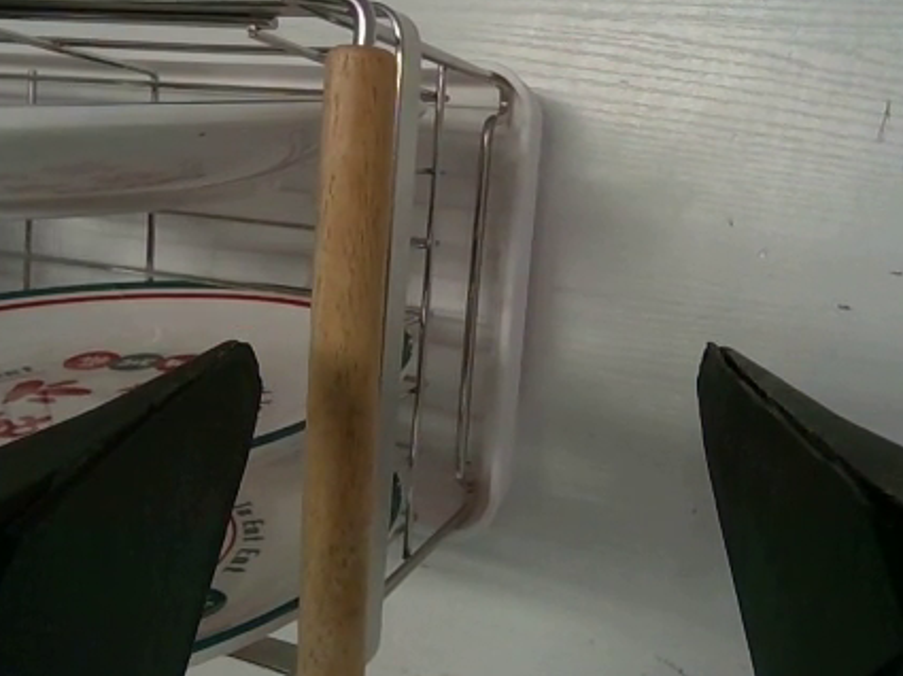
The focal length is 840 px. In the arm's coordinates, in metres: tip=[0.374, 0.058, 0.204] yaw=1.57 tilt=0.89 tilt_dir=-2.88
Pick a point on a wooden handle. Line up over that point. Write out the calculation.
Wooden handle: at (349, 245)
Spot straight below the gripper: (644, 295)
Offset right in the image ~ -0.031 m
Offset up in the image ~ 0.020 m
Image right, in the arm's axes = (cos(yaw), sin(yaw)) = (cos(1.57), sin(1.57)) = (0.001, 1.000)
Image up, in the arm's axes = (-sin(yaw), cos(yaw)) = (-1.000, 0.001)
Move = offset right * image right + offset up * image up = -0.031 * (0.001, 1.000) + 0.020 * (-1.000, 0.001) = (-0.020, -0.031) m
Goal = tip + move = (0.374, 0.058) + (-0.020, -0.031) = (0.354, 0.027) m
Distance to move = sqrt((-0.020)**2 + (-0.031)**2) = 0.037 m
Lined up already (within 0.02 m)? 0.037 >= 0.02, so no
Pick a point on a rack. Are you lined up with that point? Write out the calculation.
Rack: at (253, 230)
Spot straight below the gripper: (644, 295)
Offset right in the image ~ -0.172 m
Offset up in the image ~ 0.024 m
Image right, in the arm's axes = (cos(yaw), sin(yaw)) = (cos(1.57), sin(1.57)) = (0.001, 1.000)
Image up, in the arm's axes = (-sin(yaw), cos(yaw)) = (-1.000, 0.001)
Move = offset right * image right + offset up * image up = -0.172 * (0.001, 1.000) + 0.024 * (-1.000, 0.001) = (-0.024, -0.172) m
Goal = tip + move = (0.374, 0.058) + (-0.024, -0.172) = (0.350, -0.114) m
Distance to move = sqrt((-0.024)**2 + (-0.172)**2) = 0.174 m
Lined up (within 0.02 m)? 0.174 >= 0.02, so no
